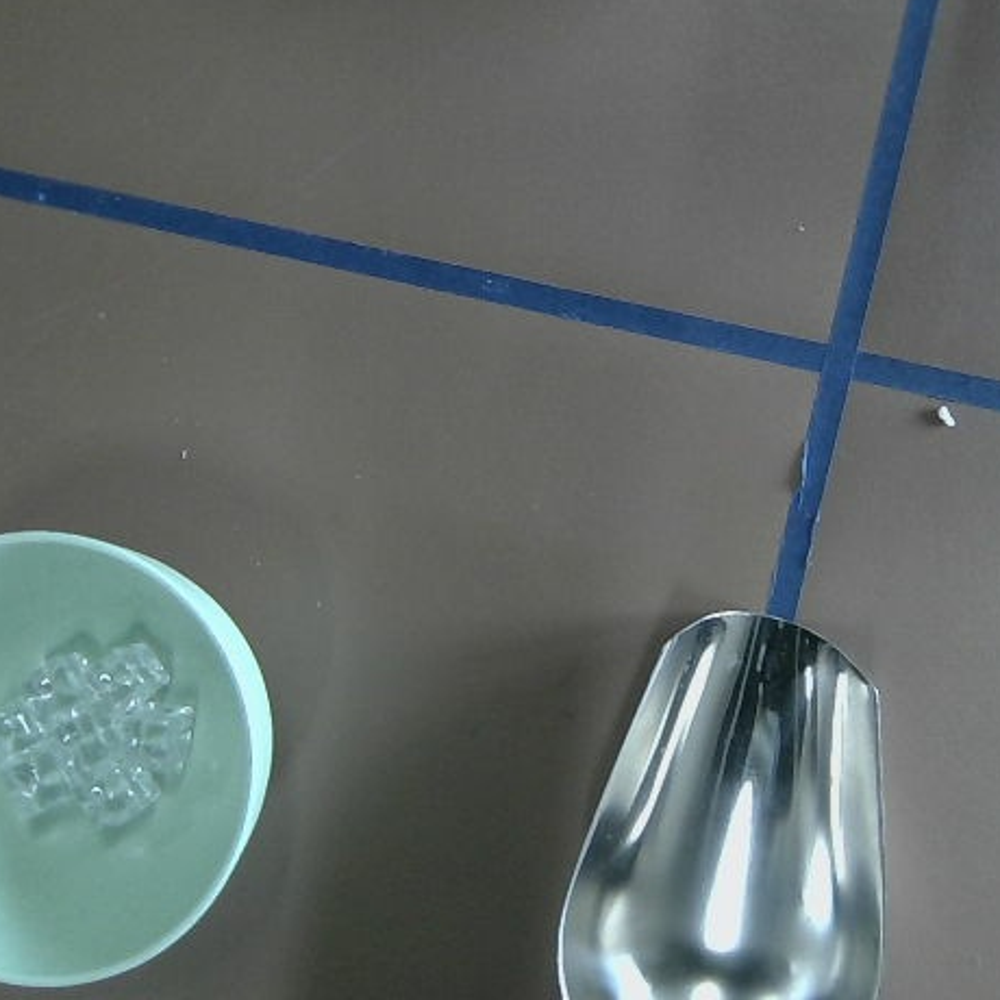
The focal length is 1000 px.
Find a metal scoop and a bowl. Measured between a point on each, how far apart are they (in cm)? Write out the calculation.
Metal scoop: at (727, 881), depth: about 31.5 cm
Bowl: at (64, 901), depth: about 33.0 cm
Offset in the image plane: about 21.7 cm
Depth offset = 33.0 - 31.5 = 1.5 cm
Straight-line distance = sqrt(offset in the image plane^2 + depth offset^2) = sqrt(21.7^2 + 1.5^2) = 21.8 cm
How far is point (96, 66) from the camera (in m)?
0.357
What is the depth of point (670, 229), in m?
0.344
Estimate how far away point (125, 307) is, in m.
0.356
